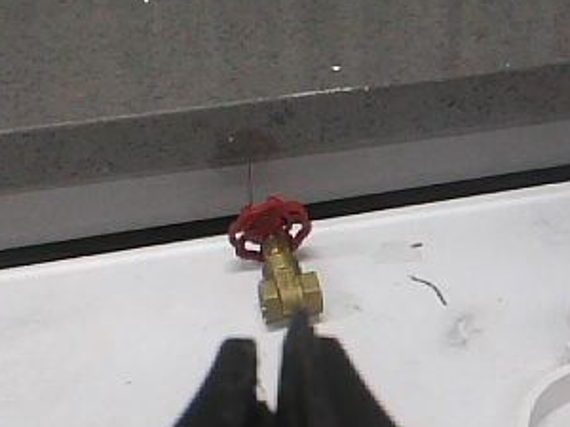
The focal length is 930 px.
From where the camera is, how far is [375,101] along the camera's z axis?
58.4 cm

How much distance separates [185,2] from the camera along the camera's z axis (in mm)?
711

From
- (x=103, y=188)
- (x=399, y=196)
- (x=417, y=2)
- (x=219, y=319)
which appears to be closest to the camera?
(x=219, y=319)

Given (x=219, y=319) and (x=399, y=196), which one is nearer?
(x=219, y=319)

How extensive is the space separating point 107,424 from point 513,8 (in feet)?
1.352

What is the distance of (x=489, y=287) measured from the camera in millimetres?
557

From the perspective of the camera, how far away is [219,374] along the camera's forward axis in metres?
0.113

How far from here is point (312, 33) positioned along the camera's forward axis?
65.1 cm

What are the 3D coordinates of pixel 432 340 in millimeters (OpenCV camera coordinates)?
(82, 71, 519)

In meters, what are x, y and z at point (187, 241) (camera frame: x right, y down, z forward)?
(-0.064, 0.019, 0.609)

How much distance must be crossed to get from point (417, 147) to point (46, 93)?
242 millimetres

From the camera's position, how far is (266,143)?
58.5cm

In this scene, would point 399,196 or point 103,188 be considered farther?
point 399,196

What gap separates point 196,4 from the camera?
2.317 feet

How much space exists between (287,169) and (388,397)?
181 mm

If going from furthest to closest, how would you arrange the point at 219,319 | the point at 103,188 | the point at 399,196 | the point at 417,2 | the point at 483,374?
the point at 417,2
the point at 399,196
the point at 103,188
the point at 219,319
the point at 483,374

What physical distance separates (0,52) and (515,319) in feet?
1.264

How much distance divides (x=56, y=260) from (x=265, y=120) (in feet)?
0.530

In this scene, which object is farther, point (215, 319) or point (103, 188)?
point (103, 188)

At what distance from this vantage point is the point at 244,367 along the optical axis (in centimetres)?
11.5

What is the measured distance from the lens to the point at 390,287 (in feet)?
1.840

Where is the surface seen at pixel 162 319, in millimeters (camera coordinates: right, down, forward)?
(-71, 62, 544)

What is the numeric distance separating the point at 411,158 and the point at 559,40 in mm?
126
